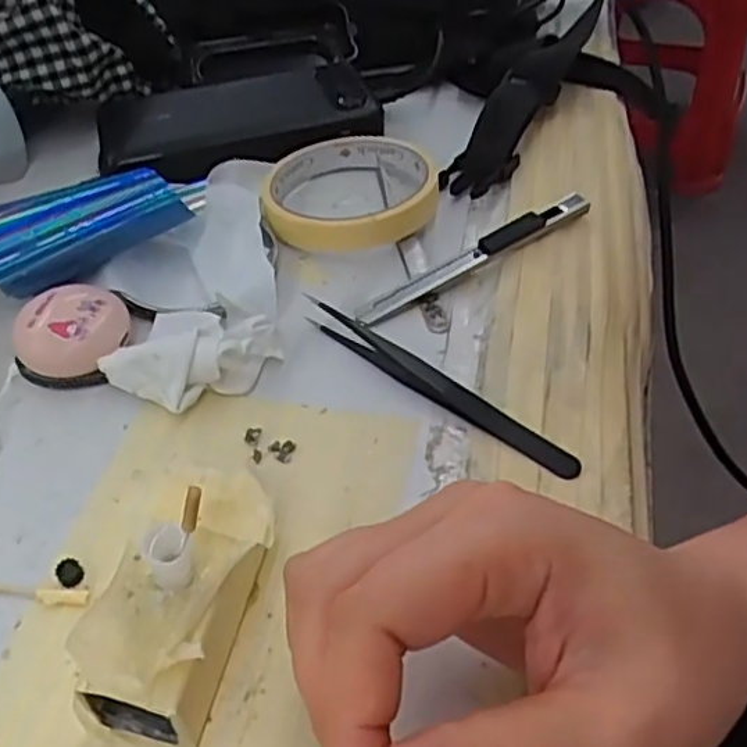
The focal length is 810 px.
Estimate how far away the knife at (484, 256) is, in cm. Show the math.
Edge pixels: (358, 319), (583, 197)
True span parallel to the image plane ≈ 11.8 cm
Span in the image = sqrt((583 - 358)^2 + (319 - 197)^2) = 256 px
Distance from the camera = focal length * true span / span in the image = 810 * 11.8 / 256 = 37.3 cm
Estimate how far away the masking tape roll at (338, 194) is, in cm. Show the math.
Edge pixels: (262, 208), (437, 178)
True span parallel to the image plane ≈ 9.0 cm
Span in the image = sqrt((437 - 262)^2 + (208 - 178)^2) = 178 px
Distance from the camera = focal length * true span / span in the image = 810 * 9.0 / 178 = 41.0 cm
